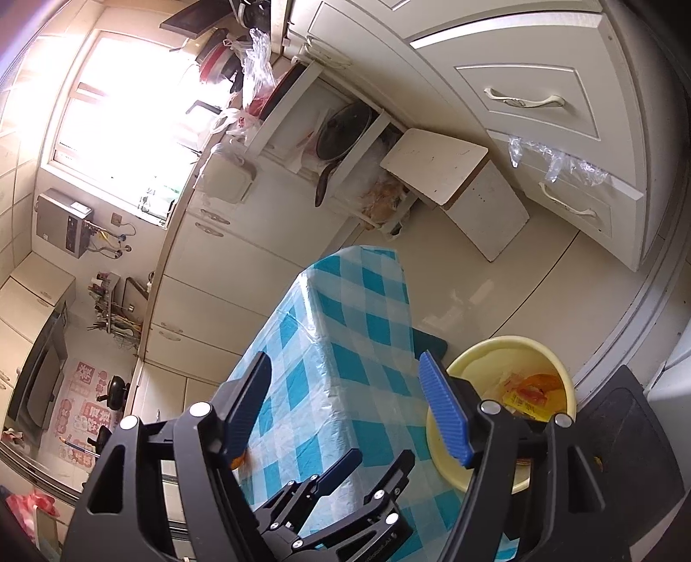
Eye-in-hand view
1. What's the depth to the spot at (152, 168)? Round it. Spell it out.
One hundred twenty centimetres.
2. How far from the camera would you say the spot at (290, 289) is? Round it. Spell it out.
Forty-six centimetres.
3. the spot at (208, 217) vs the spot at (456, 114), which is further away
The spot at (208, 217).
4. Kindly provide the distance between the spot at (456, 114) and the spot at (472, 141). Round it. Spell it out.
Nine centimetres.
5. How far back from the lens is the spot at (472, 141)? Round it. Spell it out.
Forty-eight centimetres.
6. Does the spot at (154, 359) fall at a range of less than 320 centimetres from the camera? Return a boolean.
True
